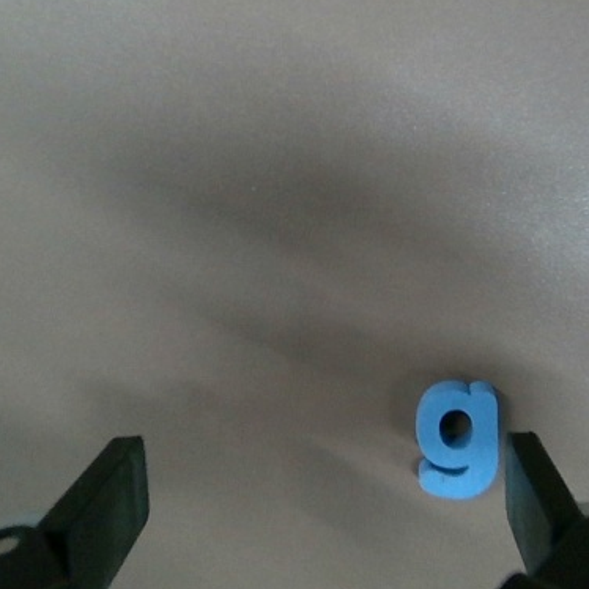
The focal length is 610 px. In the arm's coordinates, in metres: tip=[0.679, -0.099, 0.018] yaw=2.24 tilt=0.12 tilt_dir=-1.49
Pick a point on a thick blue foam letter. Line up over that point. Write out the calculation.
Thick blue foam letter: pixel (455, 414)
Spot straight below the gripper: (339, 411)
Error right in the image ≈ 0.035 m
Error up in the image ≈ 0.001 m
Image right, in the arm's axes = (cos(yaw), sin(yaw)) = (cos(2.24), sin(2.24)) = (-0.620, 0.784)
Image up, in the arm's axes = (-sin(yaw), cos(yaw)) = (-0.784, -0.620)
Move = error right * image right + error up * image up = 0.035 * (-0.620, 0.784) + 0.001 * (-0.784, -0.620) = (-0.022, 0.027) m
Goal = tip + move = (0.679, -0.099) + (-0.022, 0.027) = (0.657, -0.072) m
Distance to move = sqrt((-0.022)^2 + 0.027^2) = 0.035 m
Lined up to begin with (within 0.02 m)? 0.035 >= 0.02, so no
